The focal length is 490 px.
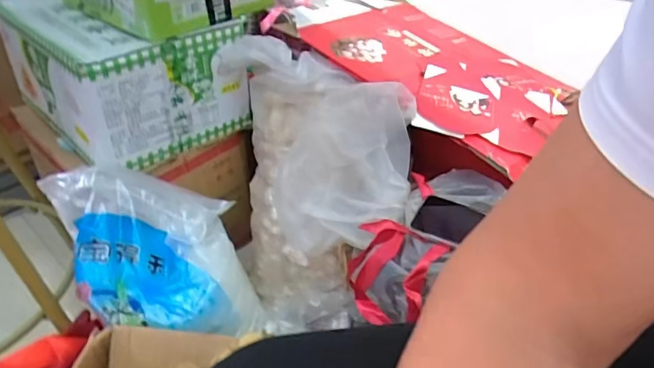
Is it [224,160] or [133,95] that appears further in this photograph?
[224,160]

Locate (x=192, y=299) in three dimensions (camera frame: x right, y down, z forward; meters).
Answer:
(-0.199, 0.170, 0.718)

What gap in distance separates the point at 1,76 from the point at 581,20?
4.514 feet

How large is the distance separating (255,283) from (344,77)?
390 mm

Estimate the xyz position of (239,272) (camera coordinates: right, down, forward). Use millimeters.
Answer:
(-146, 148, 816)

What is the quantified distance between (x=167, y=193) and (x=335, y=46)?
1.244 ft

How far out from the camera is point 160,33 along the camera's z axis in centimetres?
77.6

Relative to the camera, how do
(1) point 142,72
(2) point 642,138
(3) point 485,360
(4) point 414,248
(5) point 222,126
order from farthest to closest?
(5) point 222,126 → (1) point 142,72 → (4) point 414,248 → (3) point 485,360 → (2) point 642,138

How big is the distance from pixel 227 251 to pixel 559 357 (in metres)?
0.644

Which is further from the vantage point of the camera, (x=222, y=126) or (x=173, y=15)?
(x=222, y=126)

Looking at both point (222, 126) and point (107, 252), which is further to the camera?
point (222, 126)

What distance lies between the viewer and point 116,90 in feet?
2.374

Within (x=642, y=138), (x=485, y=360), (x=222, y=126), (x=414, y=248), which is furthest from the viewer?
(x=222, y=126)

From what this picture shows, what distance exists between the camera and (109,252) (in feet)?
2.349

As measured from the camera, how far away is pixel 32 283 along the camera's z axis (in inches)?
26.55

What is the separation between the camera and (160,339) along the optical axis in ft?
2.229

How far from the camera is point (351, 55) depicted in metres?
0.836

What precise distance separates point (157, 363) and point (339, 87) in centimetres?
48.1

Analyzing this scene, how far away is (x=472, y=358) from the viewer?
216mm

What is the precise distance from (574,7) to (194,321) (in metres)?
1.028

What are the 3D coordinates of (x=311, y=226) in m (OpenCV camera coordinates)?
(-0.023, 0.063, 0.713)

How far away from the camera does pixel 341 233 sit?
0.705 metres

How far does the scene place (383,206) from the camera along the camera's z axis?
711mm
